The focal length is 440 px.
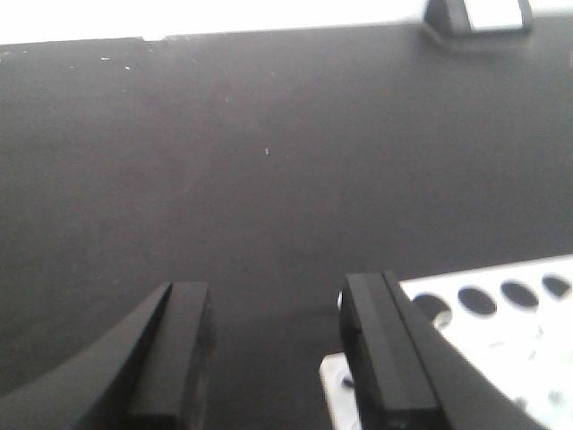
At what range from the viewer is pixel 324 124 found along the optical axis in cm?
52.6

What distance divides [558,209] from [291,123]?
293 millimetres

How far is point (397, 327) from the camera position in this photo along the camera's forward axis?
0.093 metres

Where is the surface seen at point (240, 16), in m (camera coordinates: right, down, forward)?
(-0.053, -0.266, 0.663)

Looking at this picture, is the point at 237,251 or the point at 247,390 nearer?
the point at 247,390

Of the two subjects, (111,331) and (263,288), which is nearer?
(111,331)

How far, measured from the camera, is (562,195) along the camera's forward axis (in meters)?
0.463

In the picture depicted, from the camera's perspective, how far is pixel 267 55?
632 mm

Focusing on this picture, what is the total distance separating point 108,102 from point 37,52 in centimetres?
16.3

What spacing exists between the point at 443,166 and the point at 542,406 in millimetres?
269

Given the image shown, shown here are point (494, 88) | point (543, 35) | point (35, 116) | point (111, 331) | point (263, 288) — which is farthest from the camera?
point (543, 35)

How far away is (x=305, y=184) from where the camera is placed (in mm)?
452

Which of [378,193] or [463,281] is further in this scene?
[378,193]

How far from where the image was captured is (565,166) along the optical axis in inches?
19.56

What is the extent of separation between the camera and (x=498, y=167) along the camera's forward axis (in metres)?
0.489

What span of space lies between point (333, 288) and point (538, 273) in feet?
0.489

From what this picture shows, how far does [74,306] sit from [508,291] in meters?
0.304

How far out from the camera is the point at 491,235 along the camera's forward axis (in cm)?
41.8

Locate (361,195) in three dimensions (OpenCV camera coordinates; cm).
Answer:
(8.6, 0.1, 44.6)

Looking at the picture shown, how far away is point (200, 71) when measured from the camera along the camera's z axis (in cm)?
59.4

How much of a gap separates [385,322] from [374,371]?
16 millimetres

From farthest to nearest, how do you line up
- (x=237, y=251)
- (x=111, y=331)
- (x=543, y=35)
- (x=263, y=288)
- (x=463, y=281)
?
(x=543, y=35), (x=237, y=251), (x=263, y=288), (x=463, y=281), (x=111, y=331)

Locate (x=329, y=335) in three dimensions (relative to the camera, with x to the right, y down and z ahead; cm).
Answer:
(4.1, 10.7, 33.8)
